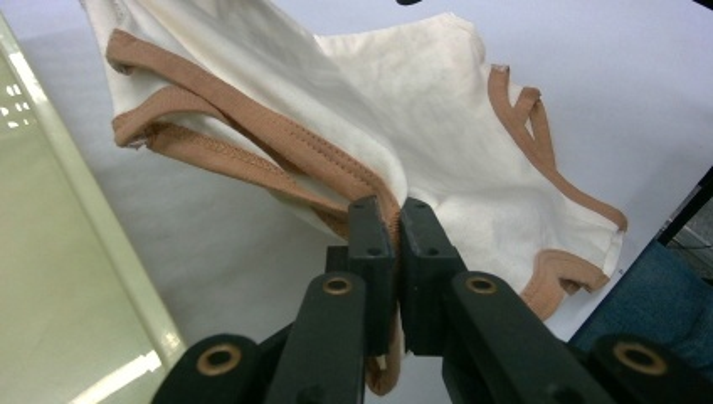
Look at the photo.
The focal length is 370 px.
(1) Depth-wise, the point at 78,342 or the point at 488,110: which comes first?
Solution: point at 78,342
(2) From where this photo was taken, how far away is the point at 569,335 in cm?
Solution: 18.5
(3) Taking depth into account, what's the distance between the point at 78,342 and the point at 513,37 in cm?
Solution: 37.3
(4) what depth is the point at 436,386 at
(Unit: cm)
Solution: 16.4
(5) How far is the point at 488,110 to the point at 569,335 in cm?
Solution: 15.4
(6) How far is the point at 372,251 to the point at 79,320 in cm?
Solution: 14.7
